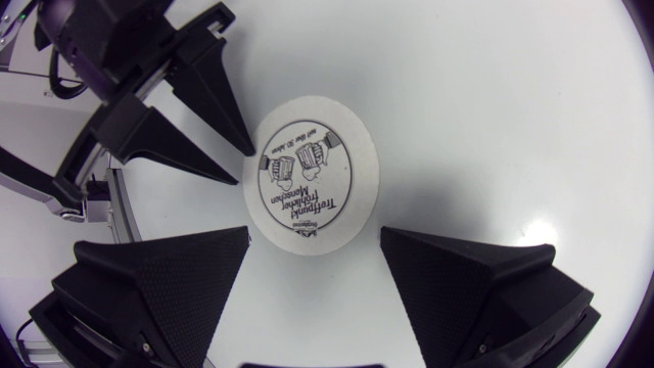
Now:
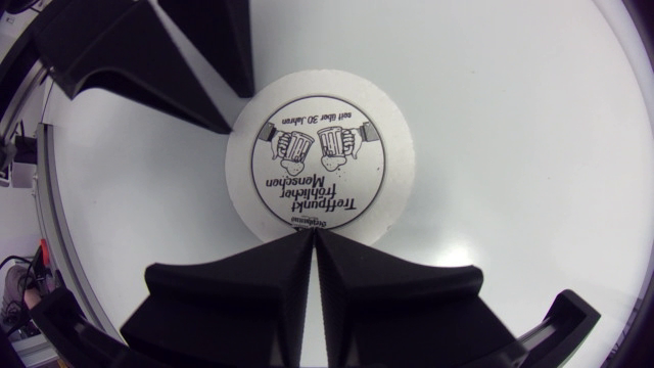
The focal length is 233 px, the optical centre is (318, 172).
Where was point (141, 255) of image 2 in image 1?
hidden
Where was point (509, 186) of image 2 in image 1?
[507, 115]
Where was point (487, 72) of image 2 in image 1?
[451, 16]
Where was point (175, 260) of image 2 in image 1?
hidden
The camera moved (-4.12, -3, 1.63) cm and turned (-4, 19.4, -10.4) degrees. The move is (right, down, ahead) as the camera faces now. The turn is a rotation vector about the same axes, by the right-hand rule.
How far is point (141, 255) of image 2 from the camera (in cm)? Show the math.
Match in image 1: hidden, so can't triangulate
Estimated depth: about 13.6 cm
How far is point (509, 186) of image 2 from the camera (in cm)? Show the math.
Match in image 1: (507, 115)
Lens distortion: too large to triangulate
Estimated depth: about 10.0 cm
